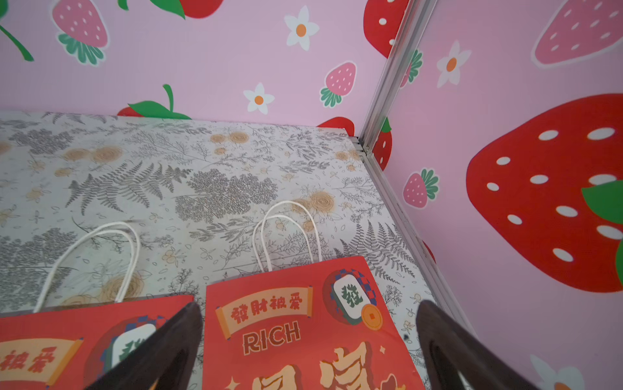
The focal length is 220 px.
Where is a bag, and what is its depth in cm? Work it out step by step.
Location: (301, 329)
Edges: (206, 306), (386, 306)
Size in pixels = 386 - 206 = 180 px
Physical size ≈ 21.4 cm
Depth = focal length * physical size / size in pixels = 220 * 21.4 / 180 = 26.2 cm
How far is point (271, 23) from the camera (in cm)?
38.5
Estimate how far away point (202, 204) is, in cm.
33.2
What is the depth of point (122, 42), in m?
0.363
